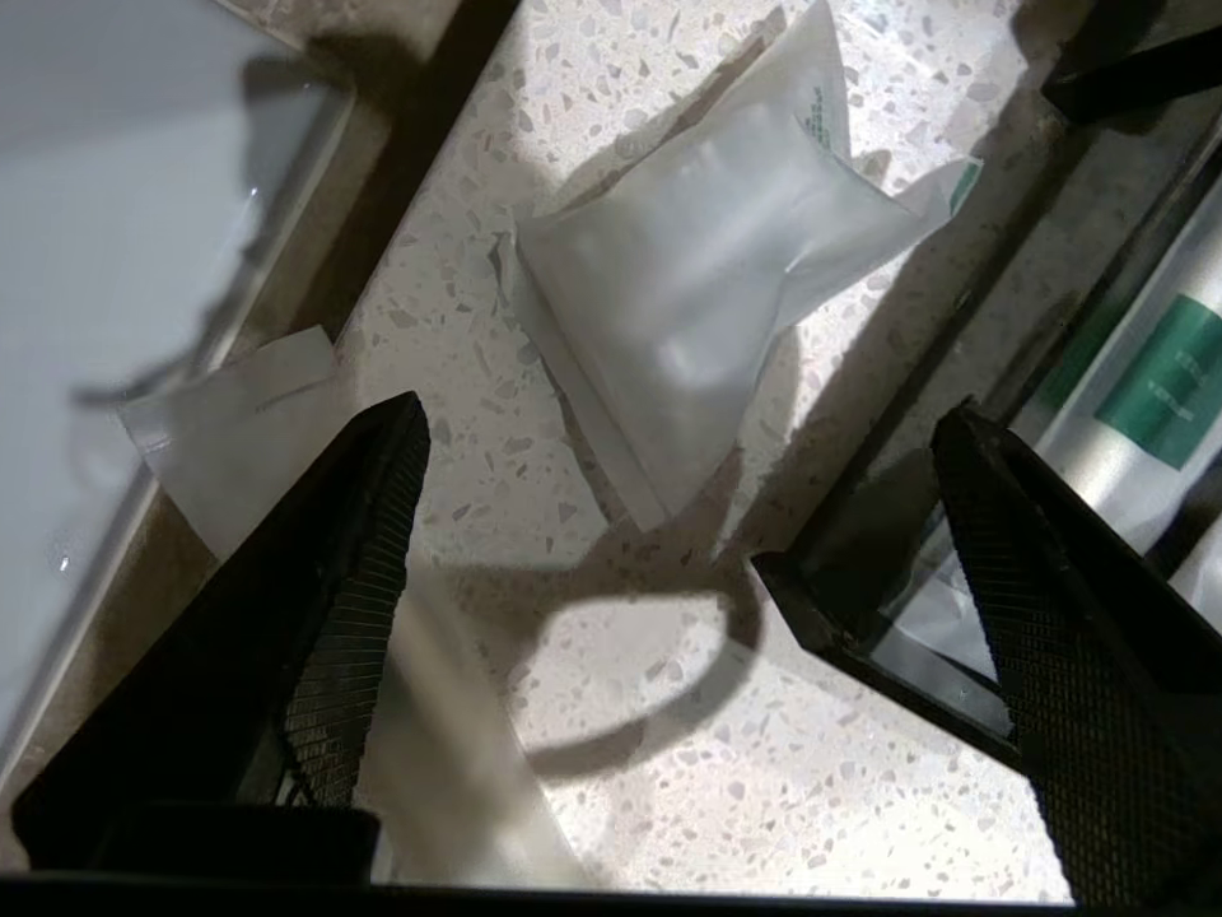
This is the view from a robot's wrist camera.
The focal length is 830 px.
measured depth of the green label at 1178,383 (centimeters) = 16.9
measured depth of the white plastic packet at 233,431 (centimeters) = 16.6
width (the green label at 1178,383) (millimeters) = 29
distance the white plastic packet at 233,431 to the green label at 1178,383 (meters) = 0.192
